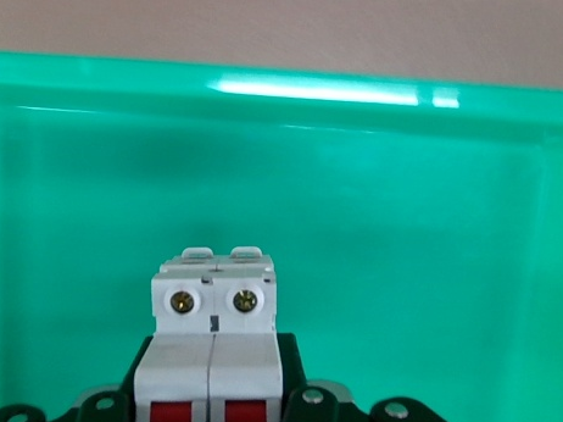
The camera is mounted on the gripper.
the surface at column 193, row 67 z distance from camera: 20 cm
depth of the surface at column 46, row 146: 23 cm
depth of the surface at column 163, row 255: 25 cm
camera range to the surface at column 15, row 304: 25 cm
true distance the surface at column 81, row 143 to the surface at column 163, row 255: 7 cm
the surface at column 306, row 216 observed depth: 24 cm
